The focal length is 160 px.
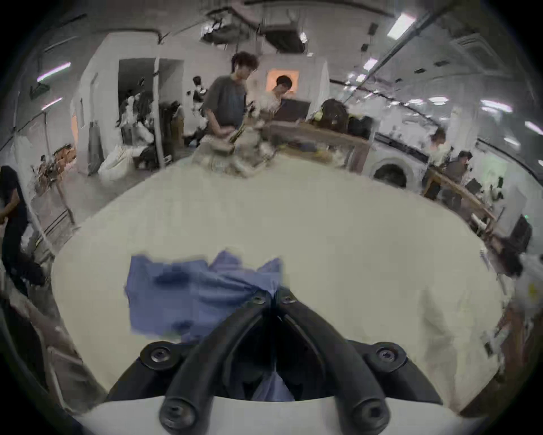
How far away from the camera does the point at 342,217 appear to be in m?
0.453

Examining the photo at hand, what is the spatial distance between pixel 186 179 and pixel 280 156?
1.742 ft

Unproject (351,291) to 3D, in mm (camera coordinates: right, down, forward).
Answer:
(154, 142, 268)

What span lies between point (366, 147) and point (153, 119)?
118.02 inches

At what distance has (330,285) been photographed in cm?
27.7

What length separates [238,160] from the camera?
61.0 cm

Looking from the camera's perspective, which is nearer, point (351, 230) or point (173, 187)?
point (351, 230)

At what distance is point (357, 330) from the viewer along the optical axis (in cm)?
20.7

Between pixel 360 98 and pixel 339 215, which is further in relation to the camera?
pixel 360 98

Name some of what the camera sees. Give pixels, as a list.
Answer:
- blue fabric (206, 291)

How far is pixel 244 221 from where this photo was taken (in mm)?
390

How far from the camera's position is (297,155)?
1.460 meters

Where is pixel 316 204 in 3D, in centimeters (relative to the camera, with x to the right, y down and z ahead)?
(13.8, -4.1, 49.0)

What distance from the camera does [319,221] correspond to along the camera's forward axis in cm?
42.5

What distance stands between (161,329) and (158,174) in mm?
616

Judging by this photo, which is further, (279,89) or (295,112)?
(279,89)

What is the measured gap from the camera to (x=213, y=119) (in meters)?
1.144

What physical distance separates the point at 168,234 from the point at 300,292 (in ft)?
1.023
